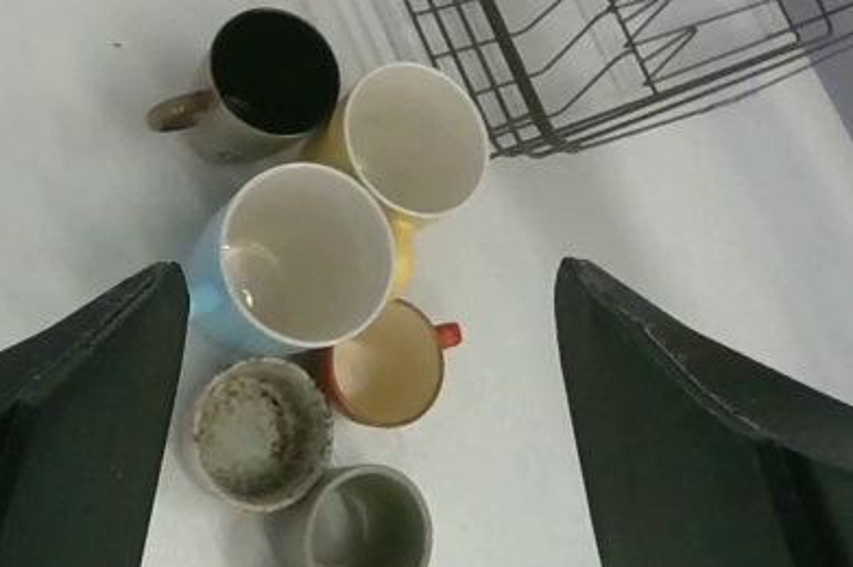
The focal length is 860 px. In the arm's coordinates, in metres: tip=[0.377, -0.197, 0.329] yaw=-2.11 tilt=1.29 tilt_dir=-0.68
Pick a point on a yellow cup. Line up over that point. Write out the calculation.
Yellow cup: at (406, 129)
Going straight down, the gripper lands at: (100, 432)
Offset right in the picture ≈ 0.130 m
Offset up in the picture ≈ 0.156 m
Picture right, in the arm's axes = (cos(yaw), sin(yaw)) = (cos(-2.11), sin(-2.11)) = (-0.513, -0.858)
Picture up, in the arm's axes = (-sin(yaw), cos(yaw)) = (0.858, -0.513)
Move = offset right · picture right + offset up · picture up = 0.130 · (-0.513, -0.858) + 0.156 · (0.858, -0.513) = (0.067, -0.192) m
New position = tip + move = (0.377, -0.197) + (0.067, -0.192) = (0.444, -0.389) m
Distance to move = √(0.067² + (-0.192)²) = 0.203 m
Lined up before the move (within 0.02 m)? 0.203 ≥ 0.02, so no
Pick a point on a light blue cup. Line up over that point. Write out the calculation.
Light blue cup: at (291, 269)
Going straight down, the gripper lands at: (100, 432)
Offset right in the picture ≈ 0.085 m
Offset up in the picture ≈ 0.086 m
Picture right, in the arm's axes = (cos(yaw), sin(yaw)) = (cos(-2.11), sin(-2.11)) = (-0.513, -0.858)
Picture up, in the arm's axes = (-sin(yaw), cos(yaw)) = (0.858, -0.513)
Move = offset right · picture right + offset up · picture up = 0.085 · (-0.513, -0.858) + 0.086 · (0.858, -0.513) = (0.030, -0.117) m
New position = tip + move = (0.377, -0.197) + (0.030, -0.117) = (0.407, -0.314) m
Distance to move = √(0.030² + (-0.117)²) = 0.121 m
Lined up before the move (within 0.02 m)? 0.121 ≥ 0.02, so no
